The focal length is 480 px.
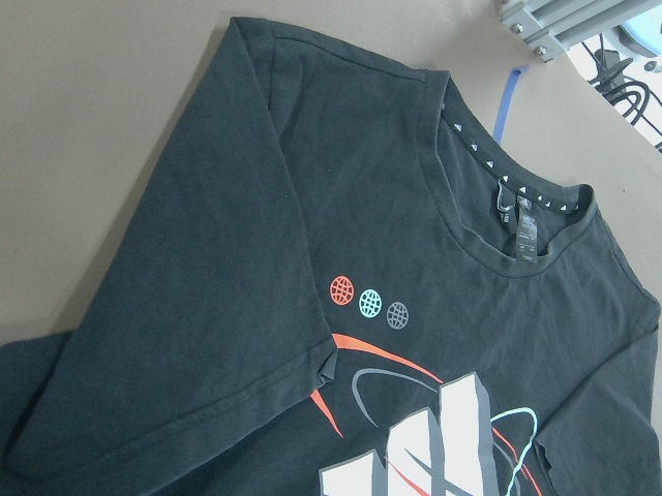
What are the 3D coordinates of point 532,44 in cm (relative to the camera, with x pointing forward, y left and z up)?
(41.0, -17.1, 17.6)

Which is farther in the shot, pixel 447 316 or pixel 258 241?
pixel 447 316

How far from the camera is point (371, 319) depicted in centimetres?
30.7

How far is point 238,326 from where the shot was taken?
25.7 cm

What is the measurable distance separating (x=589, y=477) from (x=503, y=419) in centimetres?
11.0

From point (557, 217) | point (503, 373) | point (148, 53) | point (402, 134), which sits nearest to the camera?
point (148, 53)

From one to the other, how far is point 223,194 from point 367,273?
0.345 ft

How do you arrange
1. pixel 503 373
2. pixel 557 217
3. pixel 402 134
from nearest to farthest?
pixel 402 134 → pixel 503 373 → pixel 557 217

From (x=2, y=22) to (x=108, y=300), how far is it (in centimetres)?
13.5

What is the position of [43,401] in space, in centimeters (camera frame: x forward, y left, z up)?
(20.6, 12.3, -6.5)

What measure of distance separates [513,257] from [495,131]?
103 mm

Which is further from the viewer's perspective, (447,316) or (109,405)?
(447,316)

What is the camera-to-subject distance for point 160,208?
0.791 feet

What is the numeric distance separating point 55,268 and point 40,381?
50 millimetres

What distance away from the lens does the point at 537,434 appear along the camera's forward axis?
0.374 metres

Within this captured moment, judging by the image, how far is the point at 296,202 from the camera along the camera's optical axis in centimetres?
28.1

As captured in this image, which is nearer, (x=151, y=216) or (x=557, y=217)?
(x=151, y=216)

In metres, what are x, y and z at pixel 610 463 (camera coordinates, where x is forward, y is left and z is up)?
(0.406, -0.237, -0.180)

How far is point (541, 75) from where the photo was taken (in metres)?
0.427

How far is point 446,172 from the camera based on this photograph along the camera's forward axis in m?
0.352

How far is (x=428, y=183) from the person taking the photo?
13.37 inches

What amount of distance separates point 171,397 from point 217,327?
0.132ft

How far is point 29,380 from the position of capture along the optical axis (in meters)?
0.208
